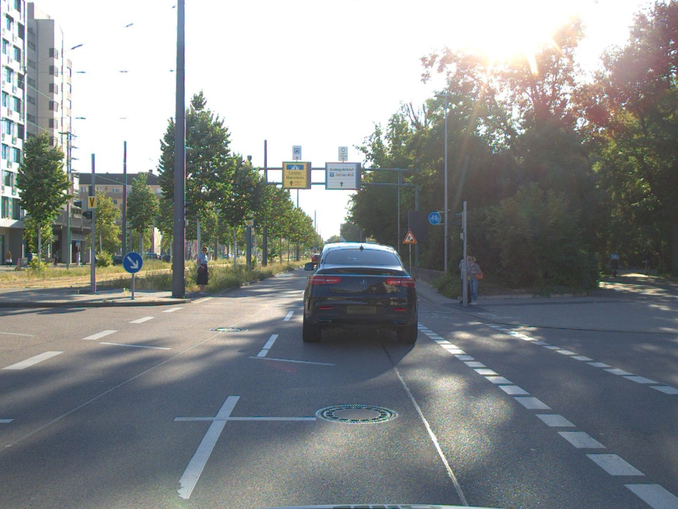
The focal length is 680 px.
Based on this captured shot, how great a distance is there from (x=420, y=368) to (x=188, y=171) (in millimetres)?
20793

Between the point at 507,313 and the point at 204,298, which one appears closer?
the point at 507,313

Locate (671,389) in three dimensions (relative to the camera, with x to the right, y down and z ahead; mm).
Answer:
(3814, 1475, 7792)

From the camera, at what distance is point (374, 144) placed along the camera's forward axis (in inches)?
2840

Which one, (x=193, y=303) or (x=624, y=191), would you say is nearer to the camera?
(x=193, y=303)

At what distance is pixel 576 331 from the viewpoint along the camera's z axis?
47.9ft

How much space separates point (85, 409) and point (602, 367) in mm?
6715

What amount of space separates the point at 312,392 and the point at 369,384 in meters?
0.86

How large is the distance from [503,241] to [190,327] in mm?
16488

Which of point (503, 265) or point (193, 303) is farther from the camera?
point (503, 265)

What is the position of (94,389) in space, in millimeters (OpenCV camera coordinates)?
(-2682, 1411, 7573)

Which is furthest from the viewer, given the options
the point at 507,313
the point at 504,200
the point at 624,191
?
the point at 624,191

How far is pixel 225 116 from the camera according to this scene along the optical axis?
2955cm

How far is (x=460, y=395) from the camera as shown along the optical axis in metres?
7.40

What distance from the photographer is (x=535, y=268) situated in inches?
1090

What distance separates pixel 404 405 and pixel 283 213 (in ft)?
174

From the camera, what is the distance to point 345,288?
10877mm

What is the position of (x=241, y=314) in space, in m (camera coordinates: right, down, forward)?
(-2.49, 1.46, 17.54)

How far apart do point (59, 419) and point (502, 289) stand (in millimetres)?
22492

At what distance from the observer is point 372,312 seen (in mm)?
10787

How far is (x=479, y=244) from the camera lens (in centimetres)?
2889

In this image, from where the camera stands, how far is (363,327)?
1114 centimetres

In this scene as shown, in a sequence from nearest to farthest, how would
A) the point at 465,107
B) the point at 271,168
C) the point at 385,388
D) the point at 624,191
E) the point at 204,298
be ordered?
1. the point at 385,388
2. the point at 204,298
3. the point at 465,107
4. the point at 271,168
5. the point at 624,191
